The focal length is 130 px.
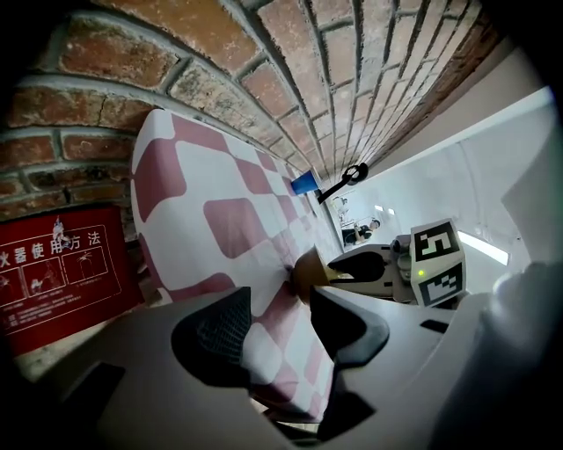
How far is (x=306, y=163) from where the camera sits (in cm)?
54.7

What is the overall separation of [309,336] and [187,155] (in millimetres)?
320

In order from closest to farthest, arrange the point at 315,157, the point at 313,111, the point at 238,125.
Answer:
the point at 238,125 → the point at 313,111 → the point at 315,157

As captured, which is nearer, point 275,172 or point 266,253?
point 266,253

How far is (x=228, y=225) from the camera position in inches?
5.43

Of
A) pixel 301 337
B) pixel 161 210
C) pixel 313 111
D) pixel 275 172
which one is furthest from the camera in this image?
pixel 275 172

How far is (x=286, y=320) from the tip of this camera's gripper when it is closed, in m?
0.093

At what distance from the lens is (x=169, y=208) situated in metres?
0.088

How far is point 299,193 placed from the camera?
420 mm

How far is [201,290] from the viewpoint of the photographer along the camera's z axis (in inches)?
3.47

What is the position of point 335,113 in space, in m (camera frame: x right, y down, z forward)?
(0.133, -0.263, 0.248)

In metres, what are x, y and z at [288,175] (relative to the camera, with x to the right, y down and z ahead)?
(0.032, -0.166, 0.434)

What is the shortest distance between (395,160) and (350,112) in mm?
934

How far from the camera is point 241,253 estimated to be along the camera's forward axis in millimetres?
140

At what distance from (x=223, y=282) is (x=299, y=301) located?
153 millimetres

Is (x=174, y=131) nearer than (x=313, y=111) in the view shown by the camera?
Yes

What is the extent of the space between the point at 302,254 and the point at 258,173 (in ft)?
0.631

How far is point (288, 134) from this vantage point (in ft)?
0.918

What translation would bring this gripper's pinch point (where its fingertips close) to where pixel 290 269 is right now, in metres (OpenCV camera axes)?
(0.011, 0.024, 0.111)

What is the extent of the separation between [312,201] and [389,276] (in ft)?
1.580

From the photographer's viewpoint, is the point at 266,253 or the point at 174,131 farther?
the point at 266,253

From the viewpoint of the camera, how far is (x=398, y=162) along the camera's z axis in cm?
76.8

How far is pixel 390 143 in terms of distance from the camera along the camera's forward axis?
2.171ft

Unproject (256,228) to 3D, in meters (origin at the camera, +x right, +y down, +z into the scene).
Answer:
(-0.032, 0.005, 0.180)

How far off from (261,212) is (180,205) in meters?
0.122

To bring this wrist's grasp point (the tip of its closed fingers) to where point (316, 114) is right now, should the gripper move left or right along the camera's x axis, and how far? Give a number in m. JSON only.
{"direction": "right", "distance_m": 0.072}

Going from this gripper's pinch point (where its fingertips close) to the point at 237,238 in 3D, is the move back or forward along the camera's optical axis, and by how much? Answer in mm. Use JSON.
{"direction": "forward", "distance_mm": 34}
